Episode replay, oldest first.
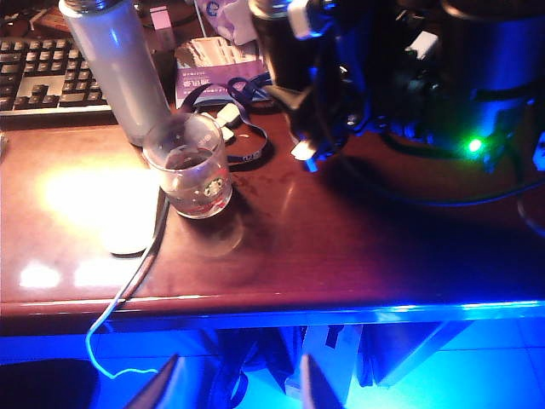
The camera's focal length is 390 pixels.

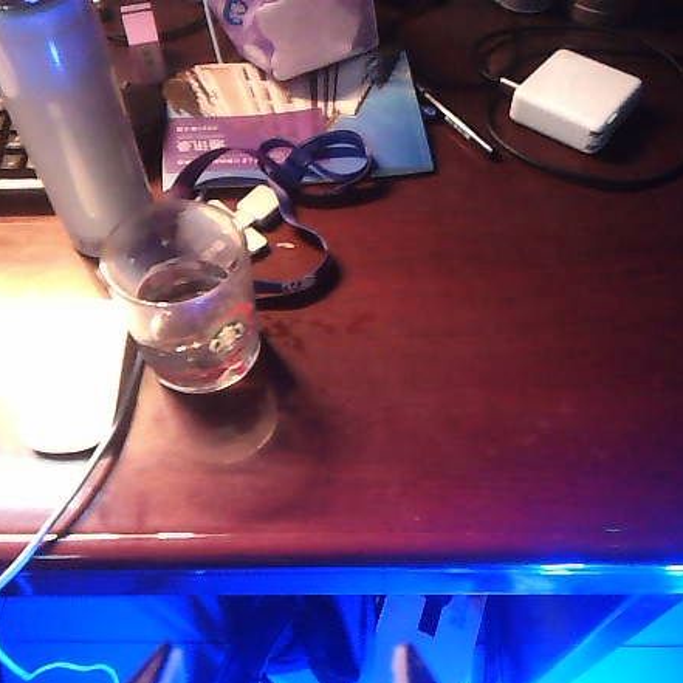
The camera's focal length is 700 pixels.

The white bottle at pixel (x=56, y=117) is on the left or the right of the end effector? Left.
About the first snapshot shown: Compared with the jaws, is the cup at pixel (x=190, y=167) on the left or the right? Left.
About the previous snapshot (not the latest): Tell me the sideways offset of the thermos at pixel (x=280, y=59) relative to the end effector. 0.7 cm right.
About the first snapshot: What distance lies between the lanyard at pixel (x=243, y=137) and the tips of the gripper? Around 43.6 cm.
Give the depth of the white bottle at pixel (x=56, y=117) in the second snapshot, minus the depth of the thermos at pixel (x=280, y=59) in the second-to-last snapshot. 9.8 cm.
